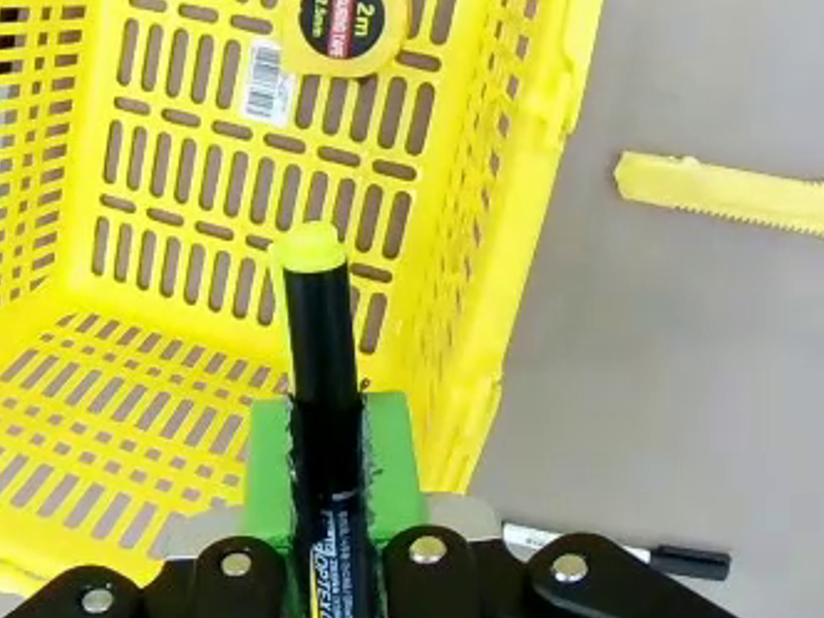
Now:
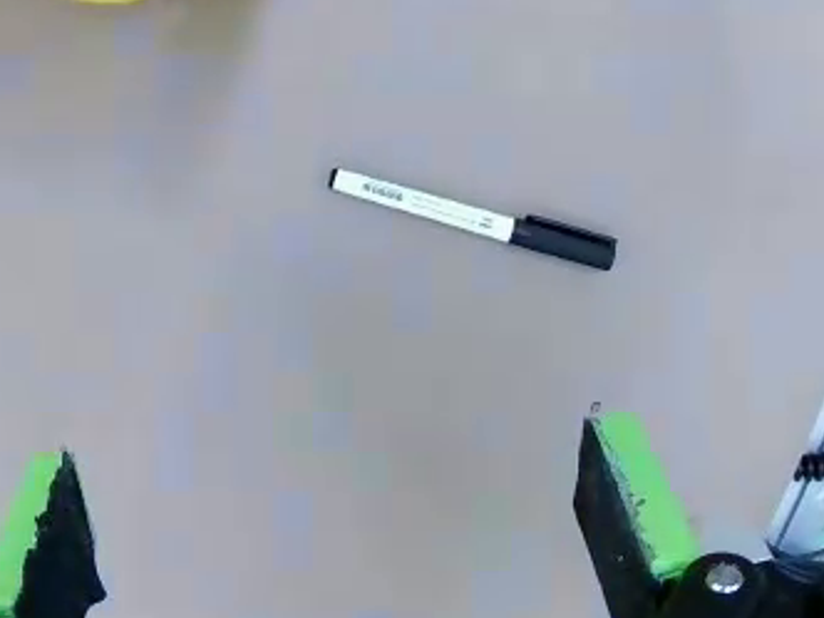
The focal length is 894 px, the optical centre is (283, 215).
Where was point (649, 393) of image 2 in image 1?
out of view
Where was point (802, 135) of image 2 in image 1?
out of view
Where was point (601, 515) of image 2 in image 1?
on the gripper
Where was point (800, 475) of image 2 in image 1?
out of view
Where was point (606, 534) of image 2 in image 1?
on the gripper
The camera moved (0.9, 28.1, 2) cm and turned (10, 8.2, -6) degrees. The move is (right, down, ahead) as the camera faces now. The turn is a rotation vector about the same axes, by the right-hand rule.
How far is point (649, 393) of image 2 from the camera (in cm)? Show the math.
In image 1: out of view, so can't triangulate
Depth ≈ 40.9 cm
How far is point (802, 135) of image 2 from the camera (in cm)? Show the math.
In image 1: out of view, so can't triangulate
Depth ≈ 39.2 cm
